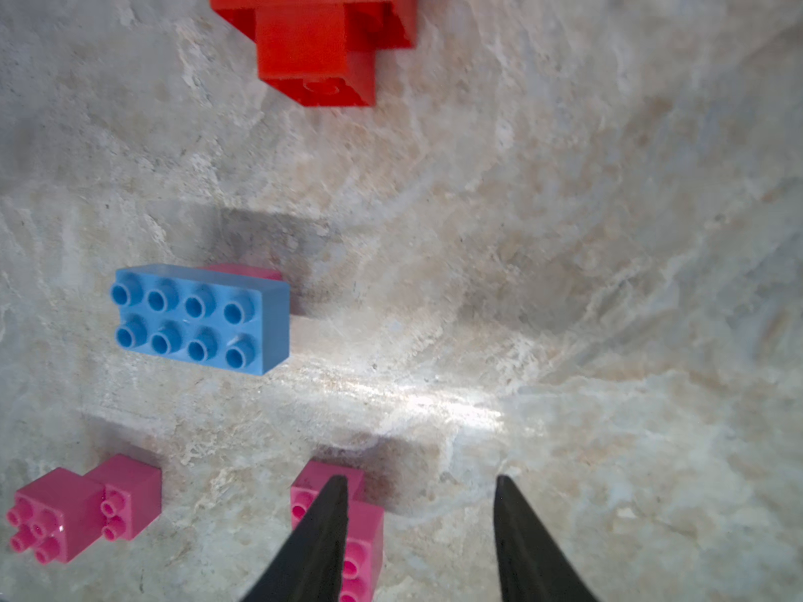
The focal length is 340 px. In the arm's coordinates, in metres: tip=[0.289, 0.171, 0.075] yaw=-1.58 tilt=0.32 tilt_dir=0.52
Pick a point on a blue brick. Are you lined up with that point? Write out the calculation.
Blue brick: at (197, 316)
Spot straight below the gripper: (452, 390)
Offset right in the image: about -0.091 m
Offset up in the image: about 0.038 m
Image right, in the arm's axes = (cos(yaw), sin(yaw)) = (cos(-1.58), sin(-1.58)) = (-0.009, -1.000)
Image up, in the arm's axes = (-sin(yaw), cos(yaw)) = (1.000, -0.009)
Move = offset right * image right + offset up * image up = -0.091 * (-0.009, -1.000) + 0.038 * (1.000, -0.009) = (0.039, 0.091) m
Target = tip + move = (0.289, 0.171) + (0.039, 0.091) = (0.328, 0.262) m
Distance to move = sqrt(0.039^2 + 0.091^2) = 0.099 m
Lined up (within 0.02 m)? 0.099 >= 0.02, so no
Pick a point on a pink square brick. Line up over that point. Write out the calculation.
Pink square brick: at (57, 519)
Spot straight below the gripper: (452, 390)
Offset right in the image: about -0.196 m
Offset up in the image: about -0.068 m
Image right, in the arm's axes = (cos(yaw), sin(yaw)) = (cos(-1.58), sin(-1.58)) = (-0.009, -1.000)
Image up, in the arm's axes = (-sin(yaw), cos(yaw)) = (1.000, -0.009)
Move = offset right * image right + offset up * image up = -0.196 * (-0.009, -1.000) + (-0.068) * (1.000, -0.009) = (-0.066, 0.197) m
Target = tip + move = (0.289, 0.171) + (-0.066, 0.197) = (0.223, 0.368) m
Distance to move = sqrt((-0.066)^2 + 0.197^2) = 0.208 m
Lined up already (within 0.02 m)? 0.208 >= 0.02, so no
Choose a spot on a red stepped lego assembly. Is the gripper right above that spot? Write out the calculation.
Red stepped lego assembly: at (318, 40)
Spot straight below the gripper: (452, 390)
Offset right in the image: about -0.042 m
Offset up in the image: about 0.124 m
Image right, in the arm's axes = (cos(yaw), sin(yaw)) = (cos(-1.58), sin(-1.58)) = (-0.009, -1.000)
Image up, in the arm's axes = (-sin(yaw), cos(yaw)) = (1.000, -0.009)
Move = offset right * image right + offset up * image up = -0.042 * (-0.009, -1.000) + 0.124 * (1.000, -0.009) = (0.124, 0.041) m
Target = tip + move = (0.289, 0.171) + (0.124, 0.041) = (0.413, 0.212) m
Distance to move = sqrt(0.124^2 + 0.041^2) = 0.131 m
Lined up (within 0.02 m)? 0.131 >= 0.02, so no
